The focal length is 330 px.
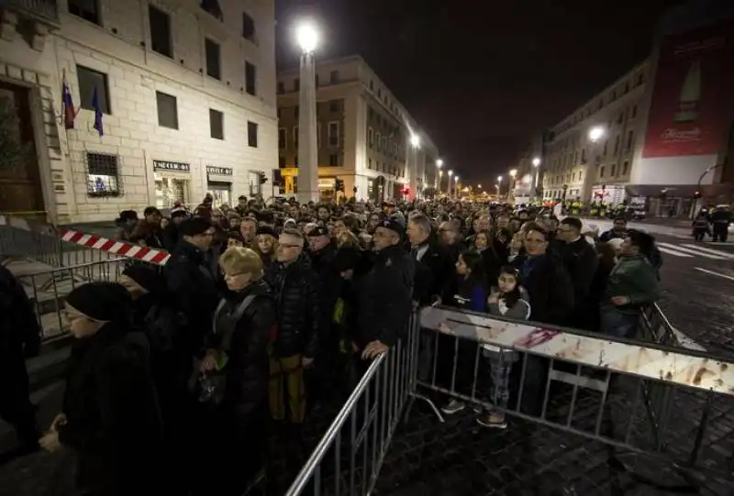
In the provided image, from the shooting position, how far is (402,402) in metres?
3.54

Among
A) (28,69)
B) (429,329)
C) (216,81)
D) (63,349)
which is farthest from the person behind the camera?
(216,81)

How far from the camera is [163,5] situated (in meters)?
16.6

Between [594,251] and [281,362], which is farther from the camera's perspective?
[594,251]

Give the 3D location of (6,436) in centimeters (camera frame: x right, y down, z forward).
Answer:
(-343, 180, 313)

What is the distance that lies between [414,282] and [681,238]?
951 inches

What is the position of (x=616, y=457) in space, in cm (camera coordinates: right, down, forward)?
(231, 195, 304)

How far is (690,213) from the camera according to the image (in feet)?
121

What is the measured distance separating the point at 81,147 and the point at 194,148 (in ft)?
19.3

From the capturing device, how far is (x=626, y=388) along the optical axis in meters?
4.11

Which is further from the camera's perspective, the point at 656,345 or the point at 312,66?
the point at 312,66

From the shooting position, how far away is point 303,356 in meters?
3.30

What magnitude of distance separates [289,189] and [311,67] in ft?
61.3

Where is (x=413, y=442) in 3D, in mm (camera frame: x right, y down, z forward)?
(457, 1916, 3232)

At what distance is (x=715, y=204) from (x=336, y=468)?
5169 centimetres

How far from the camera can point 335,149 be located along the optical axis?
41750 millimetres

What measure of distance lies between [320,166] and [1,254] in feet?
118

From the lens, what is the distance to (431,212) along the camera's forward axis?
15.9m

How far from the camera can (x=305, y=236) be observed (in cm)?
525

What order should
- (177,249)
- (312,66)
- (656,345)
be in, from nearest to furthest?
(656,345) < (177,249) < (312,66)

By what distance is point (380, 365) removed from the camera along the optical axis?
2.67 m

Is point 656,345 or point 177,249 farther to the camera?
point 177,249

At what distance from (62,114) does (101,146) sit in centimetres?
174
